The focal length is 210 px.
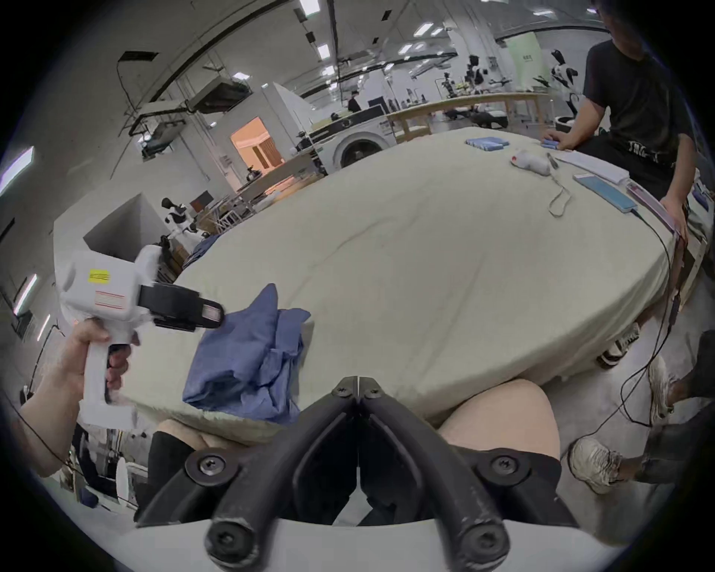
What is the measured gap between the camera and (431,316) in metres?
0.22

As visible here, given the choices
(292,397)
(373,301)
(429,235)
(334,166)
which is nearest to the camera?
(292,397)

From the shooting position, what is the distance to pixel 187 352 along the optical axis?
37.7cm

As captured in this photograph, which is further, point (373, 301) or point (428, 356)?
point (373, 301)

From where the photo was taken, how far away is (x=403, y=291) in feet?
0.85

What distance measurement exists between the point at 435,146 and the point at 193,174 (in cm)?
660.6

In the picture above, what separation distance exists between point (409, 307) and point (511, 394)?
145 mm

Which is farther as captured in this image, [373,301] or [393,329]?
[373,301]

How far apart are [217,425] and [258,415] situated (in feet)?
0.48

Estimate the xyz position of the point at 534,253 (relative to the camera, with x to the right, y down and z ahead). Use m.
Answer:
(0.225, -0.042, 0.207)

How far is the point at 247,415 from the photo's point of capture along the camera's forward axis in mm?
184

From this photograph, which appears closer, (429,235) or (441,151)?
(429,235)

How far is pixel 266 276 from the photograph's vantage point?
44.4cm

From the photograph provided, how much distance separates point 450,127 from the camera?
4.22 meters

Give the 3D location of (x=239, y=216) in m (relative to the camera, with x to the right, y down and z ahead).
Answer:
(-2.580, -1.508, 3.997)

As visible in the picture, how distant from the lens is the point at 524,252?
0.703ft

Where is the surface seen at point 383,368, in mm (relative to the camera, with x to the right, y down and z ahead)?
(26, 82, 199)

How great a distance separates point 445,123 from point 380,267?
645.9 cm

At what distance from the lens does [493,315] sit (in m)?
0.18

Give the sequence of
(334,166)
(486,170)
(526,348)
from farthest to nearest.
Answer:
(334,166) → (486,170) → (526,348)

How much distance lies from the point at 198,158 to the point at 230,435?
695.3cm

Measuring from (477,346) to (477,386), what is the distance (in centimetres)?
3.8

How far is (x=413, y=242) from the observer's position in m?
0.32
